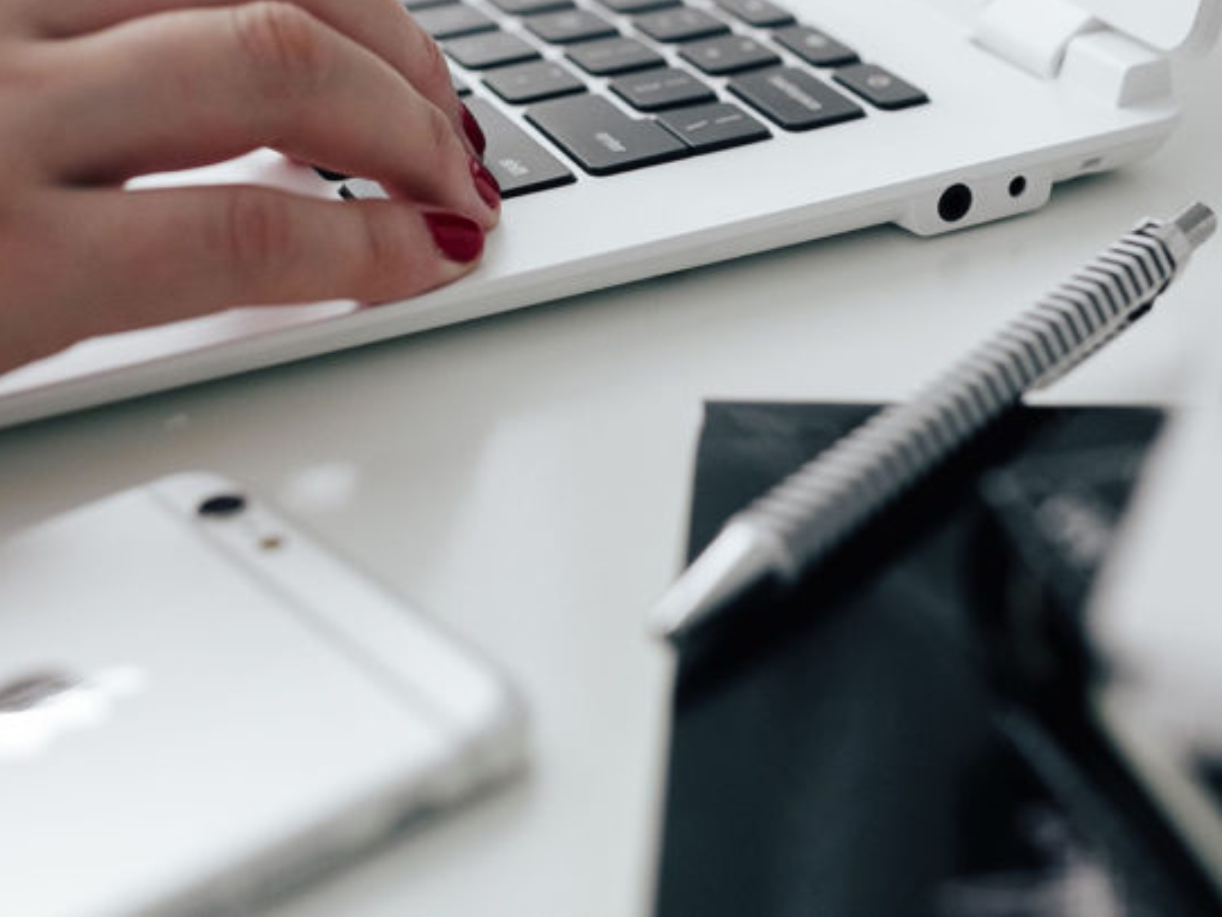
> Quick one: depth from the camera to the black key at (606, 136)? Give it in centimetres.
48.5 centimetres
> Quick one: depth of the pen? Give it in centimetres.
39.4 centimetres
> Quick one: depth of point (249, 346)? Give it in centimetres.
43.8 centimetres
